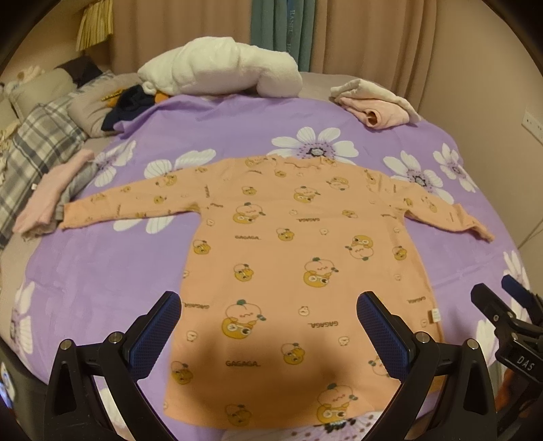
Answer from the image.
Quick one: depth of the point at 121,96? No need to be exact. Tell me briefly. Looking through the camera, the point at 121,96 is about 47 cm away.
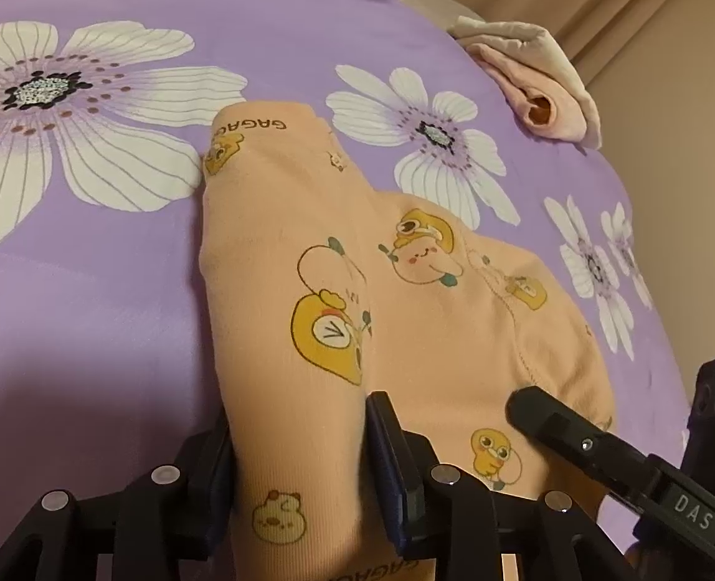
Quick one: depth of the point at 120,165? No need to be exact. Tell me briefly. Looking through the camera, the point at 120,165 is about 15 cm away.
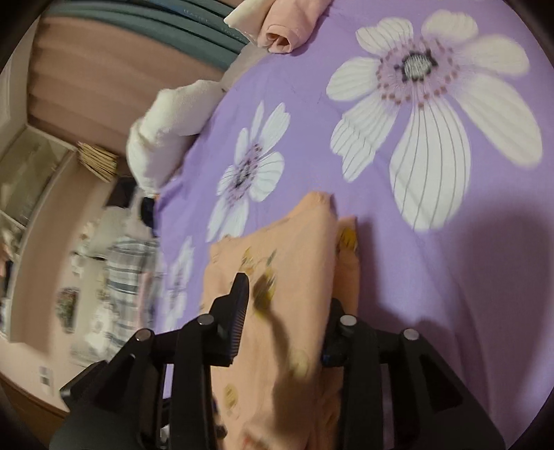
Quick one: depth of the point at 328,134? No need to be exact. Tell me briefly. Looking through the camera, the point at 328,134 is about 19 cm away.
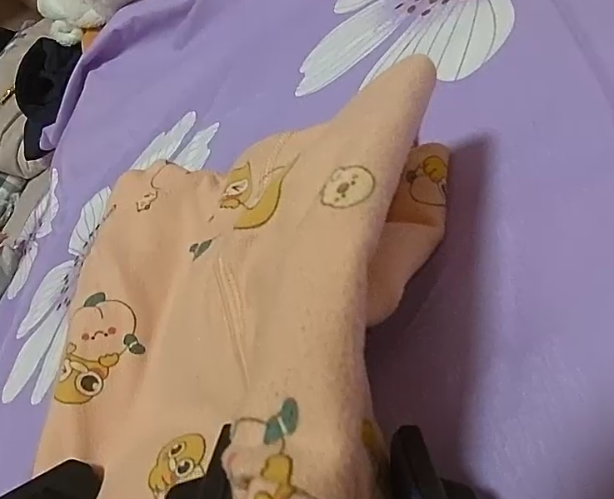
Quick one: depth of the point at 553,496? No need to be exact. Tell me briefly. Looking through the camera, the point at 553,496 is about 9 cm away.
